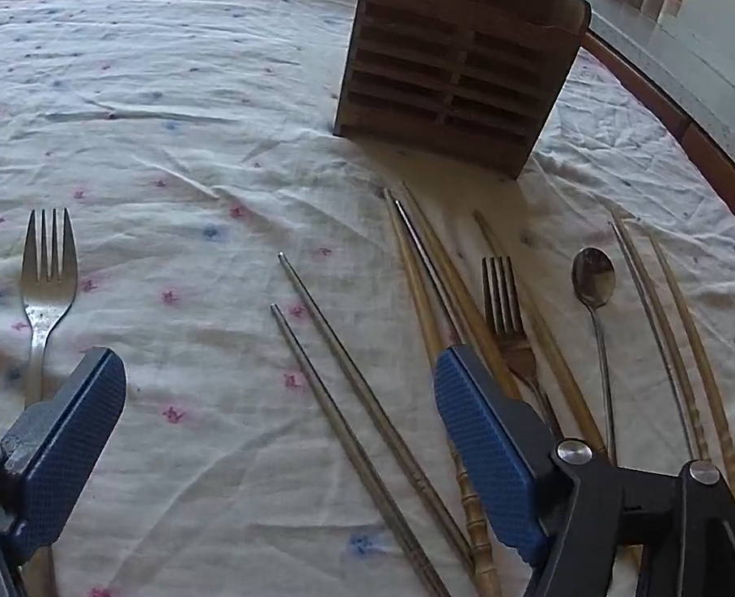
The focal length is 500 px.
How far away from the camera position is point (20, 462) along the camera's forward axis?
6.5 centimetres

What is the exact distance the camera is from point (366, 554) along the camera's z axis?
0.168 metres

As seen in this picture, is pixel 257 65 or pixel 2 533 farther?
pixel 257 65

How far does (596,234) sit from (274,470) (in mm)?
274

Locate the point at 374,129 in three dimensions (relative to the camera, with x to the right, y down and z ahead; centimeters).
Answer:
(0.7, -11.4, 32.8)

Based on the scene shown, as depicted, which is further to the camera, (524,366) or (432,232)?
(432,232)

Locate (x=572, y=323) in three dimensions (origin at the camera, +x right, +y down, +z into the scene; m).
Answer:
(0.118, 0.018, 0.271)

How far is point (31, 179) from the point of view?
0.747ft

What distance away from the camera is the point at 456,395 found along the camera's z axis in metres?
0.113

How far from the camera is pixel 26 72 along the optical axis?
0.290m

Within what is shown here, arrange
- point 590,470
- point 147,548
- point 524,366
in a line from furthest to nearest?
point 524,366 → point 147,548 → point 590,470

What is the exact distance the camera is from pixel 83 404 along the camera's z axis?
8.7cm

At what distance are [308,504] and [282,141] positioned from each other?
22.2 cm

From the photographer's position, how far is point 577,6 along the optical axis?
0.265m

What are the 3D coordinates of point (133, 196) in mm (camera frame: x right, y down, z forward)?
(-124, -53, 242)

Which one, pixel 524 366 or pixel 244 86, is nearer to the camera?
pixel 524 366

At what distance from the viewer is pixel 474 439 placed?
102mm

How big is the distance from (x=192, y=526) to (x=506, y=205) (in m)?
0.269

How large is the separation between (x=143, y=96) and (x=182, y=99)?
28 millimetres

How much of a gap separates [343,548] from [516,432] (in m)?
0.107

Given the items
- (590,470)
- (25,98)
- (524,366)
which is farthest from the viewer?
(25,98)

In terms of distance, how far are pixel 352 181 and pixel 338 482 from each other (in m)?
0.180

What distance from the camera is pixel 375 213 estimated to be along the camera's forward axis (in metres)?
0.285
